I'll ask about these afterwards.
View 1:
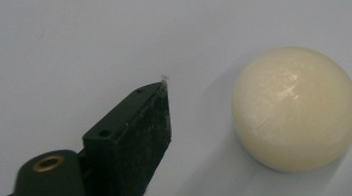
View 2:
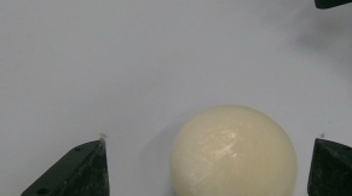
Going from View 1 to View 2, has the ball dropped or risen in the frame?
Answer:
Dropped.
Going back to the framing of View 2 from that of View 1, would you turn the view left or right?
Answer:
Right.
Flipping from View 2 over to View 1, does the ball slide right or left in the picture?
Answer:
Right.
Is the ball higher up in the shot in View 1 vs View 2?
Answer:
Yes.
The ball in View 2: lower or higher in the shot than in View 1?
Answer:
Lower.
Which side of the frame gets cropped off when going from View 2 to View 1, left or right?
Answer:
Right.
